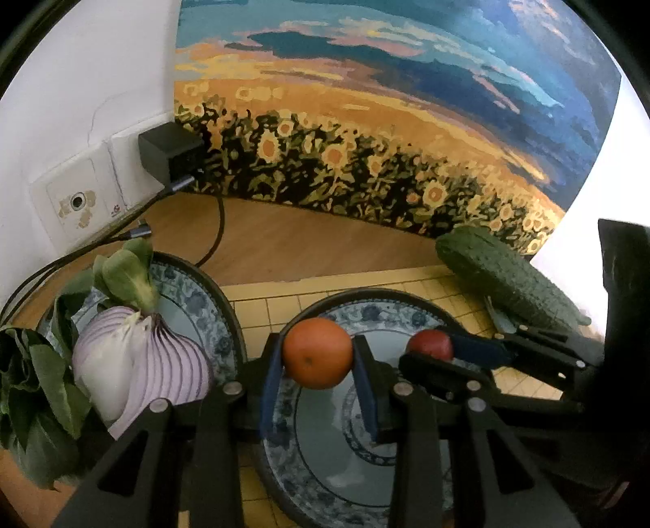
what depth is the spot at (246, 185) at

24.2 centimetres

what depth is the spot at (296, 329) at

11.1 centimetres

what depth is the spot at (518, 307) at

17.9 centimetres

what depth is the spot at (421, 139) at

18.7 centimetres

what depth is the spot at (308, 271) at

20.7 centimetres

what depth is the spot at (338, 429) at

12.6 centimetres

